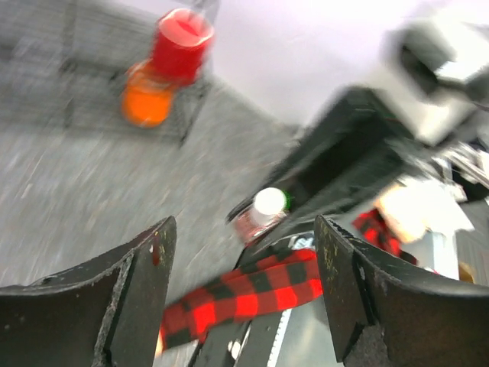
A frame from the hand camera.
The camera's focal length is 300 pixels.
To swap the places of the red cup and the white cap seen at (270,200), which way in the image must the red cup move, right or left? right
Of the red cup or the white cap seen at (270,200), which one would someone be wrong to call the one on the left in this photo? the white cap
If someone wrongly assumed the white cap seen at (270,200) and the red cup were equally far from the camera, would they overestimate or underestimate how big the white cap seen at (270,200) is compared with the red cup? overestimate
